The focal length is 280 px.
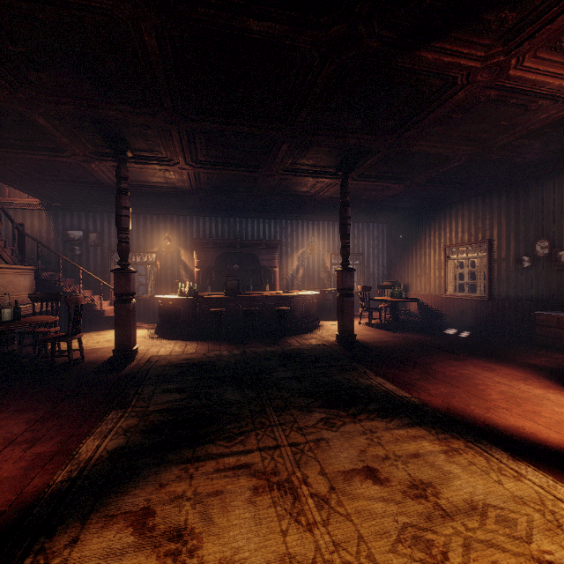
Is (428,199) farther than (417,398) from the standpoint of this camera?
Yes

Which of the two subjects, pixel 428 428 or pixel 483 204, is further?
pixel 483 204

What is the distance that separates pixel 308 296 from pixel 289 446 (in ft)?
20.6

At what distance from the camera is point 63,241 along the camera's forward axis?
365 inches

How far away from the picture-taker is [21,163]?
5957 mm

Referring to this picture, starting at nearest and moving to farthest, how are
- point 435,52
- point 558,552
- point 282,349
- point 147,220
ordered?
1. point 558,552
2. point 435,52
3. point 282,349
4. point 147,220

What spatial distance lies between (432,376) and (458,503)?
259cm

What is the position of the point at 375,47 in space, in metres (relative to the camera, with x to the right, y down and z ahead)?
(1.01, -2.53, 3.04)

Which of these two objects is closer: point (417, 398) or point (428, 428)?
point (428, 428)

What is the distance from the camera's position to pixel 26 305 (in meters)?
6.67

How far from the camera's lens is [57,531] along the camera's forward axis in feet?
5.28

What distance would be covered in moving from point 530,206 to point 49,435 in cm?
959

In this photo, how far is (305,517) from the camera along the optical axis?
5.56 feet

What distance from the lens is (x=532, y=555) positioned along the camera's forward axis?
4.80 feet

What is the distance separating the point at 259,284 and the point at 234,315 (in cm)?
314

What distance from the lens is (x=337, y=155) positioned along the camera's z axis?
574 centimetres

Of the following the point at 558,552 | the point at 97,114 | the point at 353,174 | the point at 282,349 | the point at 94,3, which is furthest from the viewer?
the point at 353,174

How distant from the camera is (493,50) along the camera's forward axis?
122 inches

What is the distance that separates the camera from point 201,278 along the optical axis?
9.93 m

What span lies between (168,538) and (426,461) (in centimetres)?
186

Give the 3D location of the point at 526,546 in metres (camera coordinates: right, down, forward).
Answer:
(1.31, 1.42, 1.51)

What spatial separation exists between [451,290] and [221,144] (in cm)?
789

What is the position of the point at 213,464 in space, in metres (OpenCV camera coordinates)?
(-0.53, 1.41, 2.18)
